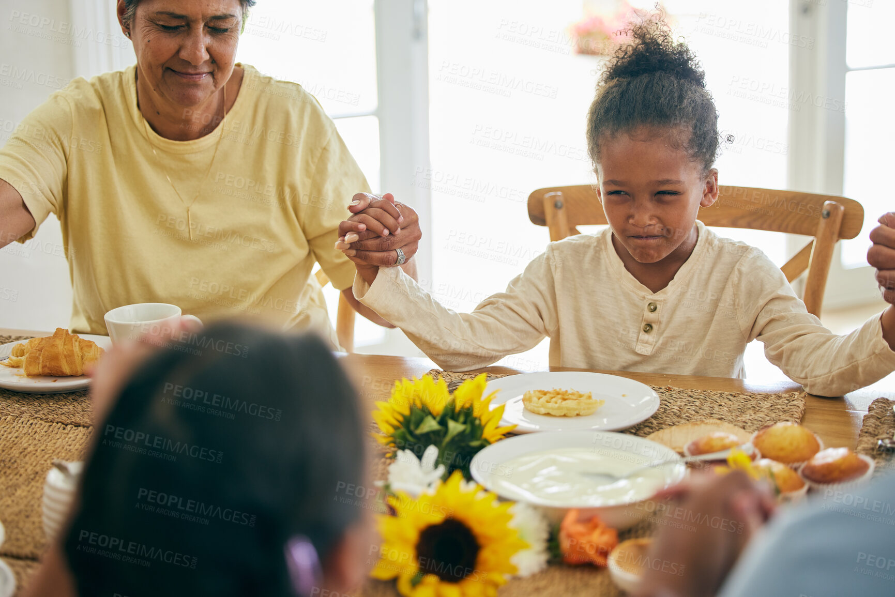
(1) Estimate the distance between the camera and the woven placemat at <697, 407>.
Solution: About 1.22 meters from the camera.
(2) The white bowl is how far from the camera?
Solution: The white bowl sits about 1.06 meters away.
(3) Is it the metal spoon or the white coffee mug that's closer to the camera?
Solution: It looks like the metal spoon is nearer.
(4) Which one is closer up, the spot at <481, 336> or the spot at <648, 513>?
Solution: The spot at <648, 513> is closer to the camera.
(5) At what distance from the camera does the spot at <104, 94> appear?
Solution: About 1.68 meters.
